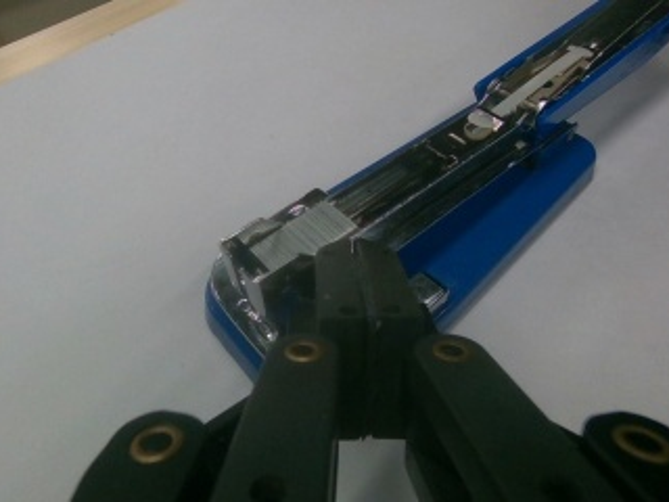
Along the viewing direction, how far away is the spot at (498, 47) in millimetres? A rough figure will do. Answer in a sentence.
From where the picture was taken, the spot at (498, 47) is about 219 mm away.
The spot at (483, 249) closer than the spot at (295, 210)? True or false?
false
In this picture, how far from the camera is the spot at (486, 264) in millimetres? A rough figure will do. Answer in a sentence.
The depth at the spot at (486, 264) is 131 mm.
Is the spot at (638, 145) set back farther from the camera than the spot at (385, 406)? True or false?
true
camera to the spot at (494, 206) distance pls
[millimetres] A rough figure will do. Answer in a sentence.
The picture puts the spot at (494, 206) at a depth of 140 mm.
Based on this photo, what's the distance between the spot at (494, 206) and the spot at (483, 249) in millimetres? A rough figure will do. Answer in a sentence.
A string stretched from the spot at (494, 206) to the spot at (483, 249) would measure 16 mm.
